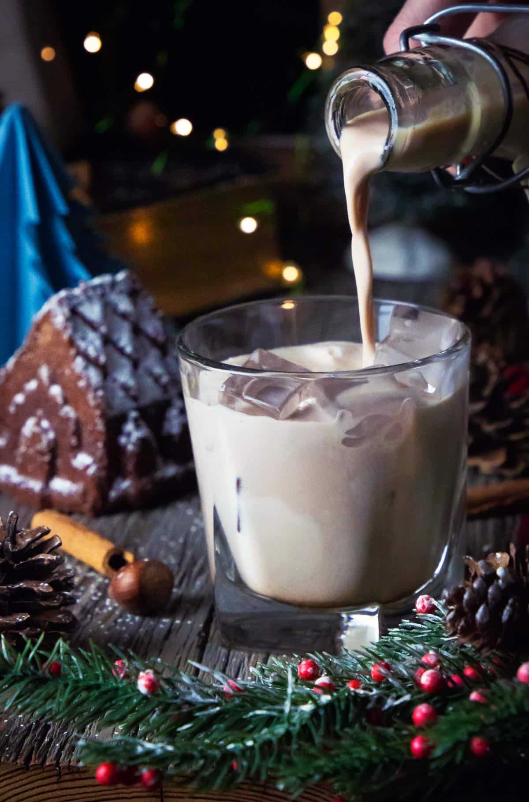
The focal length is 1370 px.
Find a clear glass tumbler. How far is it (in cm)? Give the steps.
Location: (327, 464)
Edges: (322, 647), (329, 298)
Apparent size = √((329 - 322)² + (647 - 298)²) = 349 px
Real size ≈ 10.1 cm
Distance = focal length × real size / apparent size = 1370 × 10.1 / 349 = 39.6 cm
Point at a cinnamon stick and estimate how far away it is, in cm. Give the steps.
Location: (84, 542)
Edges: (36, 512), (122, 566)
Apparent size = √((122 - 36)² + (566 - 512)²) = 102 px
Real size ≈ 3.5 cm
Distance = focal length × real size / apparent size = 1370 × 3.5 / 102 = 47.0 cm
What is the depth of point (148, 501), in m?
0.530
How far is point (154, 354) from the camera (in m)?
0.540
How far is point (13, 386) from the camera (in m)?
0.540
